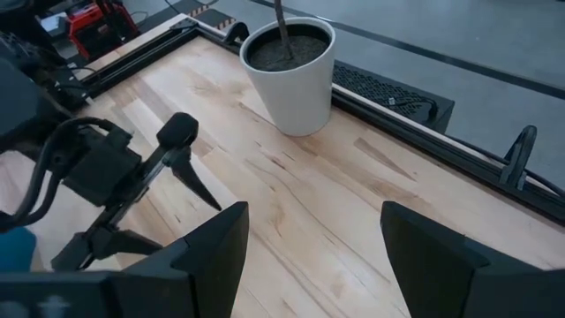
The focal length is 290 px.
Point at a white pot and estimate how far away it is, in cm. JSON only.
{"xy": [293, 89], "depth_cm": 37.8}
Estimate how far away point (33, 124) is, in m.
0.216
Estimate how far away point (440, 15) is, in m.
2.141
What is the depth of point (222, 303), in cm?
8.0
